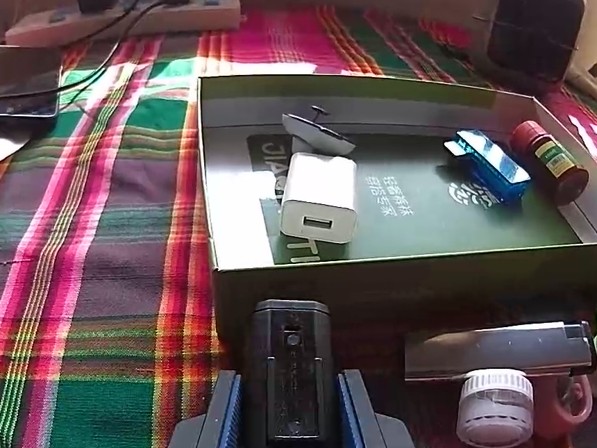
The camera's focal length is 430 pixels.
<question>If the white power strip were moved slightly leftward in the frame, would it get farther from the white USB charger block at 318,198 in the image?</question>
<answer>yes</answer>
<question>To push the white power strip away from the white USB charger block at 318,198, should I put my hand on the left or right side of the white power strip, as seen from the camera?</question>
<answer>right</answer>
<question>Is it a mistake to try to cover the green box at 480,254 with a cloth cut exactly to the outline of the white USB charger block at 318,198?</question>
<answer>yes</answer>
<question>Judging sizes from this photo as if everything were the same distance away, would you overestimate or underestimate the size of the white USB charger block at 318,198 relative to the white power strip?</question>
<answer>overestimate</answer>
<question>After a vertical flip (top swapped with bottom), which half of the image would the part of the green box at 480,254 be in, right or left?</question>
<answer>right</answer>
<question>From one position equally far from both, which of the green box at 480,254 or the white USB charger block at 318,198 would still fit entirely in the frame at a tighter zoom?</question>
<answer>the white USB charger block</answer>
